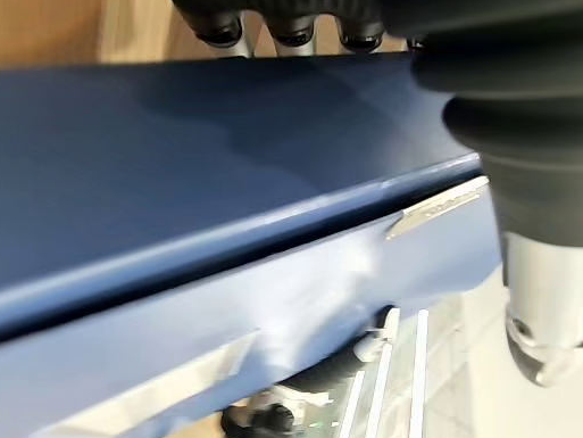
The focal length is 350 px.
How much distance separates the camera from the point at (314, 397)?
29.7 cm
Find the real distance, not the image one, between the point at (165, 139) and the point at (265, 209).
2.6 cm
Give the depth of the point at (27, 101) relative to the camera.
7.6 cm
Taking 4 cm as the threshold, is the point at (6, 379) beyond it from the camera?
yes
